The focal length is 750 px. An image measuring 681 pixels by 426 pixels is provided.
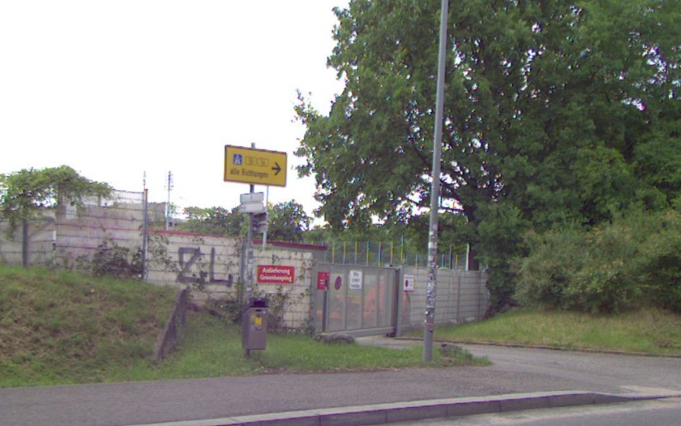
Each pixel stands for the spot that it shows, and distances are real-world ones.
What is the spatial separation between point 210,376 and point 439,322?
14.4 metres

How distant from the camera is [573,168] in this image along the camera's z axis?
2925 centimetres

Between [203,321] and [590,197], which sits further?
[590,197]

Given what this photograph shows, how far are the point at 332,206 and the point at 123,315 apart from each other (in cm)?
2429

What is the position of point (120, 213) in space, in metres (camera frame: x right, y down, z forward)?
(-4.49, -0.01, 14.94)

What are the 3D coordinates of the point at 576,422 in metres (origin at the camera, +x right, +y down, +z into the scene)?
(2.78, 2.42, 9.30)

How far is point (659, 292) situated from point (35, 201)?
1762 centimetres

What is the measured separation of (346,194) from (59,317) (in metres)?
26.7

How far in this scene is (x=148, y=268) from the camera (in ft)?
50.5

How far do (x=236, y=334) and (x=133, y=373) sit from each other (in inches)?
158

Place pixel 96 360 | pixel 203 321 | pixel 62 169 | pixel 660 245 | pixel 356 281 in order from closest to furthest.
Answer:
pixel 96 360 → pixel 62 169 → pixel 203 321 → pixel 356 281 → pixel 660 245

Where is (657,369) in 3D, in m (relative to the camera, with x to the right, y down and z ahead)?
(6.09, 2.98, 15.52)

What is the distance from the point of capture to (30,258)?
14.0 m

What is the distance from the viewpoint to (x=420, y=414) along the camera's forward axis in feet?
30.5

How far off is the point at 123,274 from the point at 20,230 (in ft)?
7.24

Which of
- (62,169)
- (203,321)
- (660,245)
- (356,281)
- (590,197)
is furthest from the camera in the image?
(590,197)

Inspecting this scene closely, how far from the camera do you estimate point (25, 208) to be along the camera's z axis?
13618 millimetres

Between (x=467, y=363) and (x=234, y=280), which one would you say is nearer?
(x=467, y=363)

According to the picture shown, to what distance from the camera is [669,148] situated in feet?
99.2

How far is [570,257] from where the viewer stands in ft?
76.6

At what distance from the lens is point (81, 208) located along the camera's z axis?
14.2m

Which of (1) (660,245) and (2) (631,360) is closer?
(2) (631,360)

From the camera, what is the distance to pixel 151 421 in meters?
6.92
